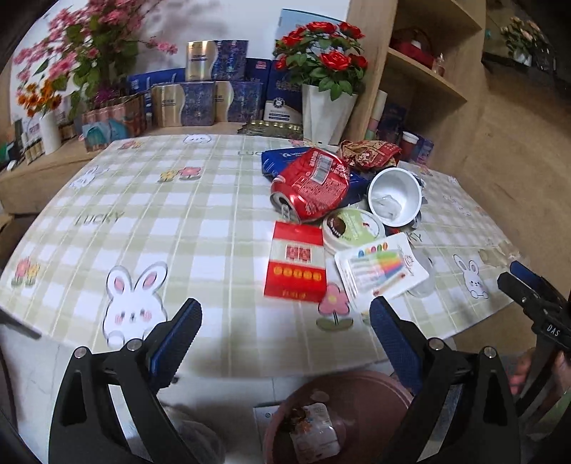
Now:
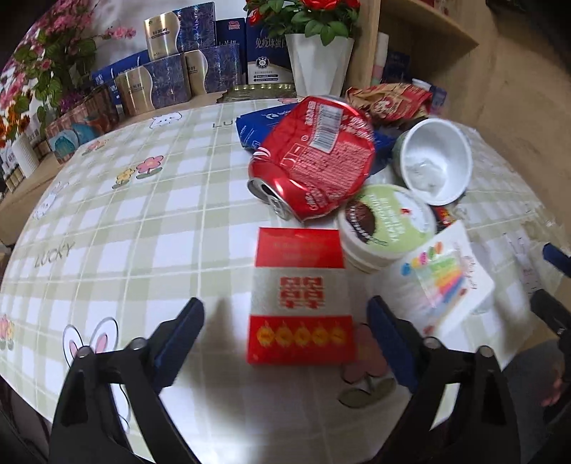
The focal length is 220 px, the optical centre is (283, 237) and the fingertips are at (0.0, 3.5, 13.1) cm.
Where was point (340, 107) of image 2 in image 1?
[332, 157]
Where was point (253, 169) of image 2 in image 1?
[275, 187]
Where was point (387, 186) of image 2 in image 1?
[357, 210]
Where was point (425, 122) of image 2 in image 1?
[389, 170]
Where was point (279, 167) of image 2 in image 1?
[291, 188]
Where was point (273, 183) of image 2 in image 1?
[287, 195]
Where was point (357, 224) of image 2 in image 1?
[333, 228]
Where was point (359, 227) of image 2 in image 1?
[334, 229]
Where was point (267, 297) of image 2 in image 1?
[279, 253]
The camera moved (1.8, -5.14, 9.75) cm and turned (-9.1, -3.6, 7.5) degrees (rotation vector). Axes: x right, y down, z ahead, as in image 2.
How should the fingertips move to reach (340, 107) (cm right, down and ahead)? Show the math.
In image 1: (332, 157)
Lens distortion: too large to triangulate
Estimated depth ≈ 13.9 cm
Right of the camera ≈ 4.2 cm
Down from the camera ≈ -9.6 cm
From the fingertips = (right, down, depth) - fingertips = (4.2, -9.6, 13.9) - (0.0, 3.5, 13.1) = (4.2, -13.1, 0.8) cm
Would the fingertips close on that exact spot? no
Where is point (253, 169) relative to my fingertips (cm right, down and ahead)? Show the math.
In image 1: (275, 187)
Lens distortion: small
With the camera's turn undone = (275, 187) rotated by (9.1, 3.6, -7.5) degrees = (280, 149)
Parallax in x = 280 - 253 = 27 px
Pixels from centre = 280 - 283 = -3 px
Depth = (focal length * move right - pixels from centre * move ahead) / parallax = (220 * 1.8 - (-3) * 9.75) / 27 = (396 - (-29.25)) / 27 = 425.25 / 27 = 15.8 cm
Right of the camera ≈ -2.2 cm
Down from the camera ≈ -5.0 cm
From the fingertips = (right, down, depth) - fingertips = (-2.2, -5.0, 15.8) - (0.0, 3.5, 13.1) = (-2.2, -8.5, 2.7) cm
Would the fingertips close on that exact spot? no
